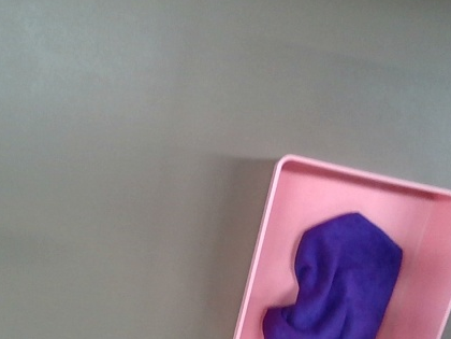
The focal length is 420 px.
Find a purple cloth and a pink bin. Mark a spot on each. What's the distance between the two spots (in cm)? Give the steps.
Purple cloth: pixel (347, 259), depth ~ 57.0 cm
Pink bin: pixel (435, 223), depth ~ 55.1 cm
Gap across the image ~ 12.3 cm
Depth gap = 57.0 - 55.1 = 1.9 cm
Total distance = sqrt(gap across the image**2 + depth gap**2) = sqrt(12.3**2 + 1.9**2) = 12.4 cm
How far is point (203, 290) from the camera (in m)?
0.596
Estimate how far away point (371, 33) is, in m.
0.515
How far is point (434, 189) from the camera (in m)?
0.463
